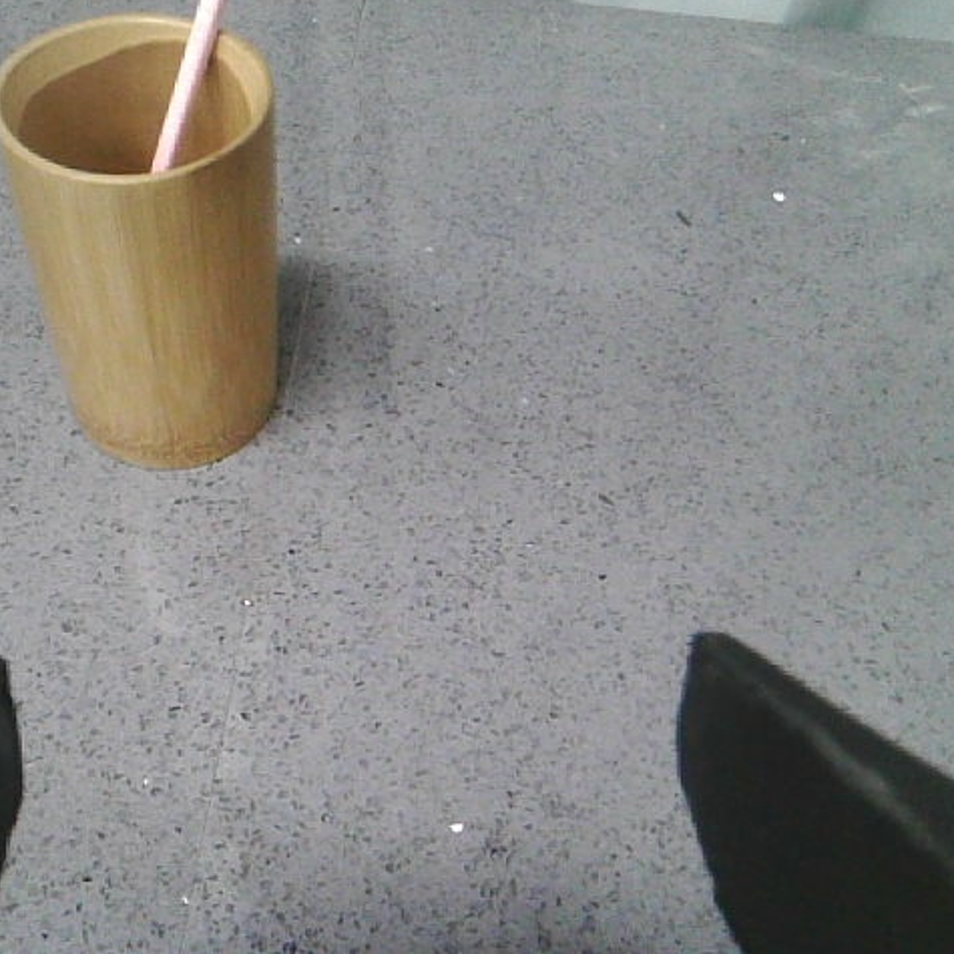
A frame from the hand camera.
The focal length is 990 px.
Prompt: To keep the bamboo cylinder located at [155, 266] in the shot while discarding one half, right or left, which half goes? Return JSON.
Response: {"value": "right"}

Prompt: I want to add a text label beside the bamboo cylinder located at [155, 266] on its side away from the gripper. Should it go to the right or left of the bamboo cylinder located at [155, 266]? Return JSON.
Response: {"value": "left"}

